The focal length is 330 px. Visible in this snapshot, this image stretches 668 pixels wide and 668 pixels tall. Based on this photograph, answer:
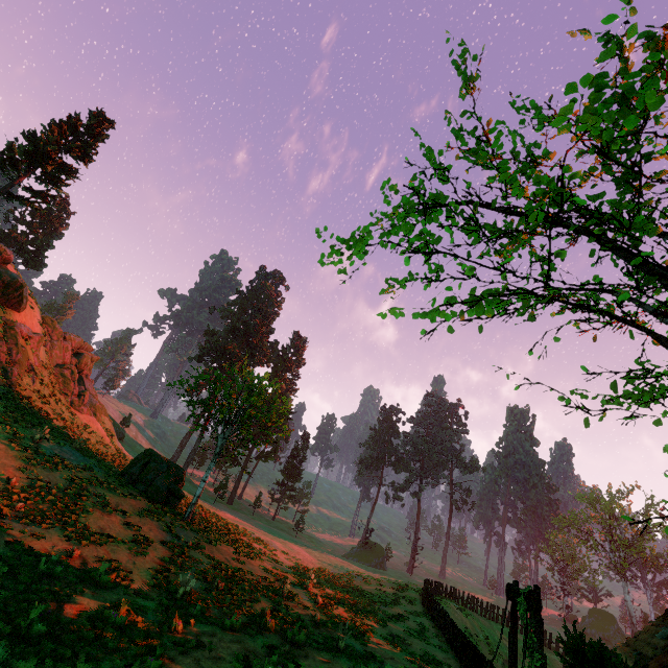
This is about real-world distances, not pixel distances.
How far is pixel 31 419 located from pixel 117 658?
1628 centimetres

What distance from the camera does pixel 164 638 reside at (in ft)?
26.5

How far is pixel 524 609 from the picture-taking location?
9.39 m

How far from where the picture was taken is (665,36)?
6816 mm

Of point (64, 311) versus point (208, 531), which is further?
point (64, 311)

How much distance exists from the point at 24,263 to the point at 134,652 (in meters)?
62.0

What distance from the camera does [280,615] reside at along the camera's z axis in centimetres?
1223

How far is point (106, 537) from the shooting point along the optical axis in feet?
42.0

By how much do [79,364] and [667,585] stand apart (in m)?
108

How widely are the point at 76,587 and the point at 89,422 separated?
77.2ft

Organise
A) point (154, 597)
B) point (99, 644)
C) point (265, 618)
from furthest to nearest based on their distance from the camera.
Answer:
point (265, 618) → point (154, 597) → point (99, 644)

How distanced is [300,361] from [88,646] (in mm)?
58500

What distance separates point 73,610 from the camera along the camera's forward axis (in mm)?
7848

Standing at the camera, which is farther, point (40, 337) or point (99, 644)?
point (40, 337)

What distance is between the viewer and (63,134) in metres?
28.7

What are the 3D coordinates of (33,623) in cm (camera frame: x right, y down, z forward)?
(-573, 553, 638)

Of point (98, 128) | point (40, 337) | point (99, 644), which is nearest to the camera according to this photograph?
point (99, 644)

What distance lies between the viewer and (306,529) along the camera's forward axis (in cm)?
7200

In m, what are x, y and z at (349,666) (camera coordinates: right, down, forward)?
(0.47, 10.41, 10.46)

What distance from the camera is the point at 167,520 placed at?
693 inches

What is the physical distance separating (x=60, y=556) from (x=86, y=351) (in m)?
27.9

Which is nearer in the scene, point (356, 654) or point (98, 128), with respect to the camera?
point (356, 654)

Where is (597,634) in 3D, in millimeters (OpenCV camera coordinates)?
(39009, 44417, 49438)
